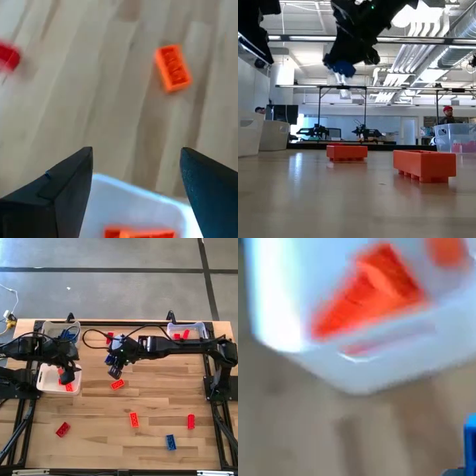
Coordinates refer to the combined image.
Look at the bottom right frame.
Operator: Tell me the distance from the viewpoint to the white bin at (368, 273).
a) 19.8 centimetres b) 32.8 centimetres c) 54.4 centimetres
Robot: b
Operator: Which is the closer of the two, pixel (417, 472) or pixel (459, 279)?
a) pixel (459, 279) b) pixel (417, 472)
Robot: b
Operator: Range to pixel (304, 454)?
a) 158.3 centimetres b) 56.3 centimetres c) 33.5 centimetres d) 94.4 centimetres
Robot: c
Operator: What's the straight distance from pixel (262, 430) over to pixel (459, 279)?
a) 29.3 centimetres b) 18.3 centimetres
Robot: b
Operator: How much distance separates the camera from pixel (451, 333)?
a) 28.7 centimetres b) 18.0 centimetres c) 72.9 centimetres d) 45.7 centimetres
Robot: a
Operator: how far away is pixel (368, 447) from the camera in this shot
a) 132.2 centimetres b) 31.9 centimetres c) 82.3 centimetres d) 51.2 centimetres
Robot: b
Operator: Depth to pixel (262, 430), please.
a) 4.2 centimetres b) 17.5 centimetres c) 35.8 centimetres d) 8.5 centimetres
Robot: c
